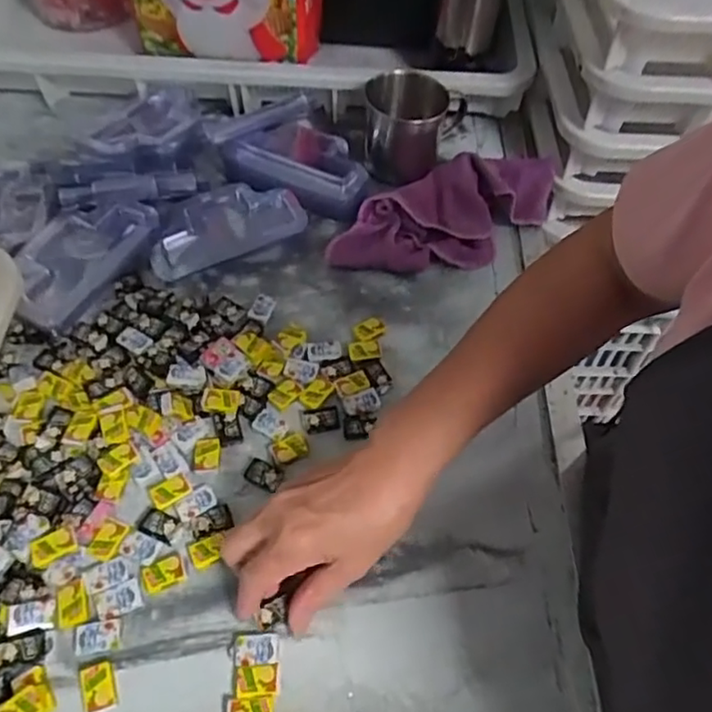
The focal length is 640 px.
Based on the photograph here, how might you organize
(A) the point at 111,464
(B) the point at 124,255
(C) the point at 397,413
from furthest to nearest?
(B) the point at 124,255 → (A) the point at 111,464 → (C) the point at 397,413

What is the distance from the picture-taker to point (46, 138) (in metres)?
0.69

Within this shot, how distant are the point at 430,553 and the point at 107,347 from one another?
29.5 cm

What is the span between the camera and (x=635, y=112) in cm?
56.7

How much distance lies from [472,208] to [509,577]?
0.33m

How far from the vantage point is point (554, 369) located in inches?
16.69

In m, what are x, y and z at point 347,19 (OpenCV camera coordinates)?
(-0.009, -0.368, 0.679)

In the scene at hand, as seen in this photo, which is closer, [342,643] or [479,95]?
[342,643]

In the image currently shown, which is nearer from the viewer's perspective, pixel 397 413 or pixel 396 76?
pixel 397 413

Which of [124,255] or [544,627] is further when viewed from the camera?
[124,255]

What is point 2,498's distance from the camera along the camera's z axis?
43.9 centimetres

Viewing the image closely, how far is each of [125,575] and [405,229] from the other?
363mm

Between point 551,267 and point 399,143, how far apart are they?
25.1cm

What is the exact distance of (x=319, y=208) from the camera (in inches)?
24.00

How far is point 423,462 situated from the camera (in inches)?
15.32

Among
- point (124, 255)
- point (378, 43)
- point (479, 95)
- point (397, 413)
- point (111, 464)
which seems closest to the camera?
point (397, 413)

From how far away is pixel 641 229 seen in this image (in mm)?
353

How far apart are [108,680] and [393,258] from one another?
0.38 metres

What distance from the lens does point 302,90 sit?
2.153ft

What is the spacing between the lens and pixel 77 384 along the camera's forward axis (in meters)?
0.51

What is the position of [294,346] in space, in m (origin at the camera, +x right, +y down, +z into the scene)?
(-0.050, -0.008, 0.523)

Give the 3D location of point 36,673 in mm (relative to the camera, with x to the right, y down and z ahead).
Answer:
(-187, 185, 398)

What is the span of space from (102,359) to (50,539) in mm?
141
